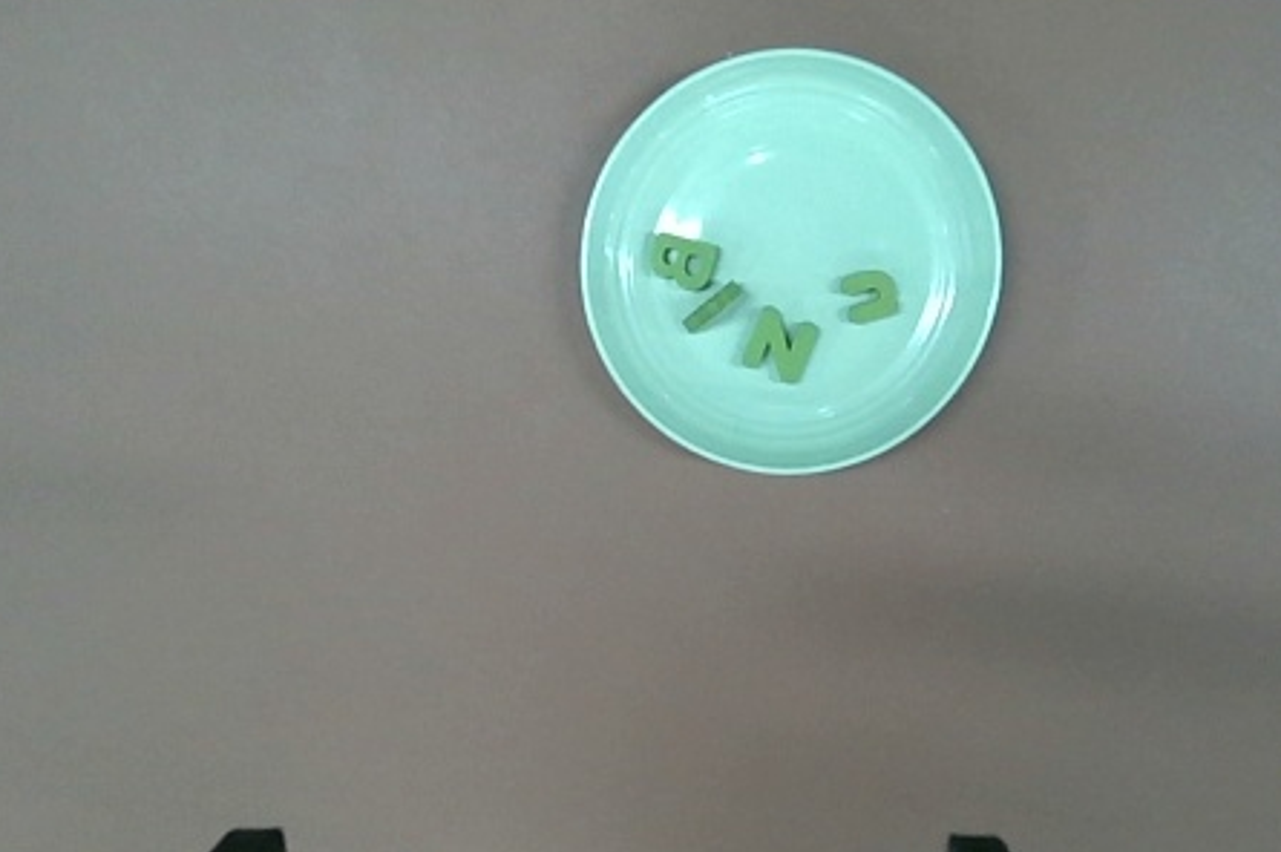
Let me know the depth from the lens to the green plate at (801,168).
54.0 cm
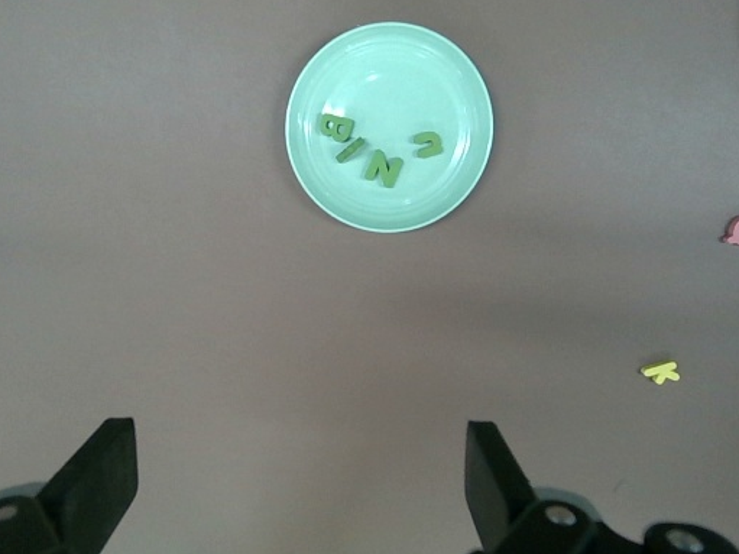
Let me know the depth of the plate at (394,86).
55.1 cm
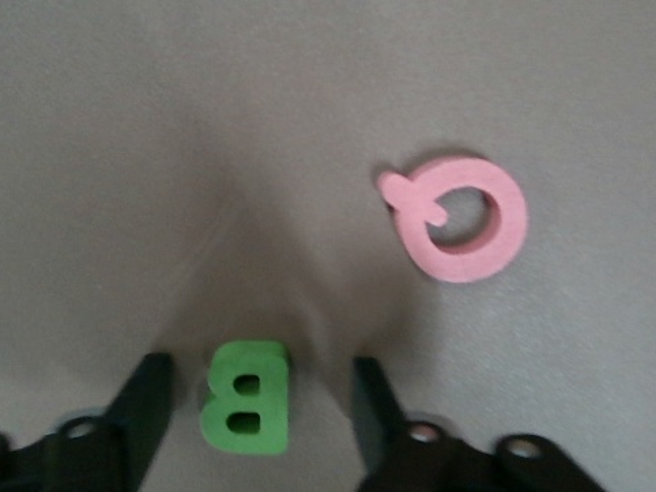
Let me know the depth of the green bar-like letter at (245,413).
15.0 cm
